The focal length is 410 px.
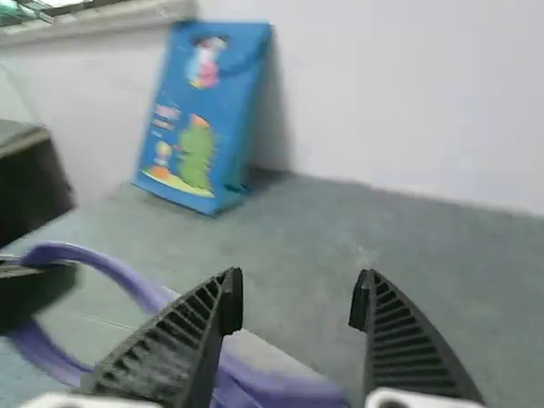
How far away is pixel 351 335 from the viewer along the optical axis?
345 mm

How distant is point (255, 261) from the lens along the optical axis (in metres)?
0.455

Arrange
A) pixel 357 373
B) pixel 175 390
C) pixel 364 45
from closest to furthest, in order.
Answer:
1. pixel 175 390
2. pixel 357 373
3. pixel 364 45

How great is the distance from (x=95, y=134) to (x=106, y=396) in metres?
0.996

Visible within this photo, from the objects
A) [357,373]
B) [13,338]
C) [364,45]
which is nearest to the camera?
[13,338]

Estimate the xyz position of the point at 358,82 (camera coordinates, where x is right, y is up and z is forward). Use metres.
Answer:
(0.104, 0.146, 0.488)

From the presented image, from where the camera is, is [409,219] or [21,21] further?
[21,21]

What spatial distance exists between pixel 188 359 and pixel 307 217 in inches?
16.70

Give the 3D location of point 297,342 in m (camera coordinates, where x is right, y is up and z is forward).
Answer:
(0.021, -0.118, 0.350)

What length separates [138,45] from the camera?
0.713 metres

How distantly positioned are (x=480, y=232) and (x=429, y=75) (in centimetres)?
17.3

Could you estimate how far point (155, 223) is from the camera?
1.863ft

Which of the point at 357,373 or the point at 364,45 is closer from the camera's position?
the point at 357,373

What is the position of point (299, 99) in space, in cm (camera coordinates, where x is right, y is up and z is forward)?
(3.8, 14.2, 55.5)

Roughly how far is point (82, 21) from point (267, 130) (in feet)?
1.369

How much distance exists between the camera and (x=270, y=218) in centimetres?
52.4

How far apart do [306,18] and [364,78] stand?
102 mm

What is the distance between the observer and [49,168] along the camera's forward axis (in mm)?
1201

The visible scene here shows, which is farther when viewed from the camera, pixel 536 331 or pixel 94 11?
pixel 94 11

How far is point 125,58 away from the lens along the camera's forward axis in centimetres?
75.5

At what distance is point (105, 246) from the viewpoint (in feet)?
1.779

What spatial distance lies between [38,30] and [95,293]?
68.8 cm

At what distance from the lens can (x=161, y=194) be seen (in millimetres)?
611
